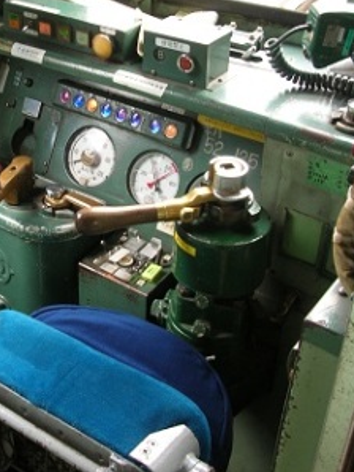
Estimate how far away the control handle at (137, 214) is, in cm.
110.1
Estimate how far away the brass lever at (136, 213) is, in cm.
110.1
